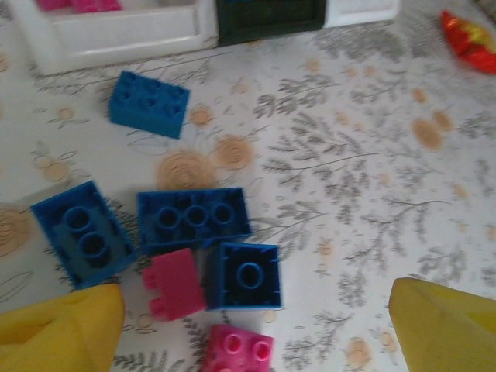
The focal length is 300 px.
Sweeping a sheet leftward across the whole view, which ends up covered last: the pink lego near [173, 274] or the blue lego near [94, 248]?
Answer: The blue lego
To close the gap between the pink lego near [173, 274] and the blue lego near [94, 248] by moving only the pink lego near [173, 274], which way should the arm slide it in the image, right or left?
Answer: Left
